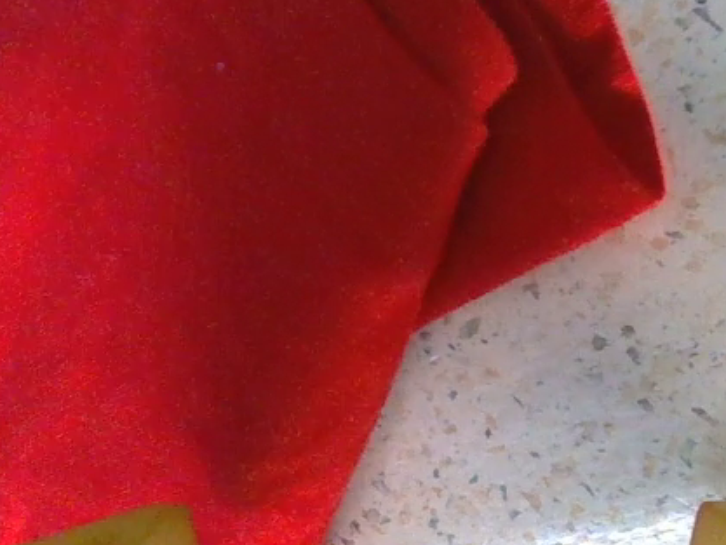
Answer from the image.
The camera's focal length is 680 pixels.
What depth does the camera see the spot at (653, 291) at? No need to be exact.

~95 mm

Need depth of the spot at (342, 418) from the camera. No need to be exact.

~119 mm

Along the viewing direction, how far away is the spot at (699, 18)? No need to be exact.

~85 mm

what depth is the spot at (537, 75) at
No need to be exact.

~93 mm

Which is closer: the spot at (150, 523), the spot at (596, 481)?

the spot at (150, 523)

What's the camera's distance to the spot at (697, 357)? No need to be exact.

~94 mm

